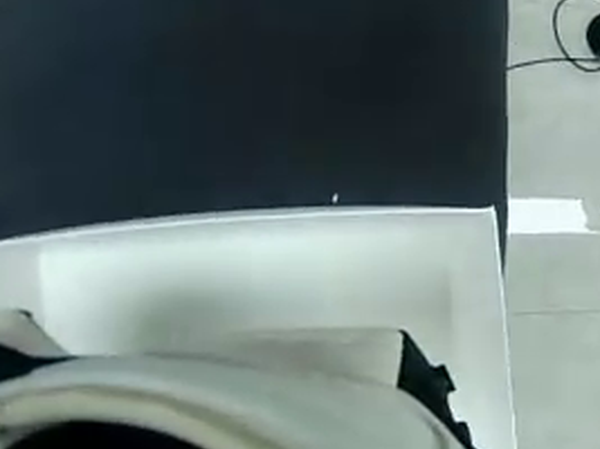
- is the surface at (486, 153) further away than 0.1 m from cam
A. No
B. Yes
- B. Yes
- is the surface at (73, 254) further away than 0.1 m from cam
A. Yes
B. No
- A. Yes
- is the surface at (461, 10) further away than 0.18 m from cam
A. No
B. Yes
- B. Yes
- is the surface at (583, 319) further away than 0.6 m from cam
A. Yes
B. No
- A. Yes
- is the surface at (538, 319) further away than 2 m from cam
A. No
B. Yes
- A. No
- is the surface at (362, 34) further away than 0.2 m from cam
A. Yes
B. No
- A. Yes
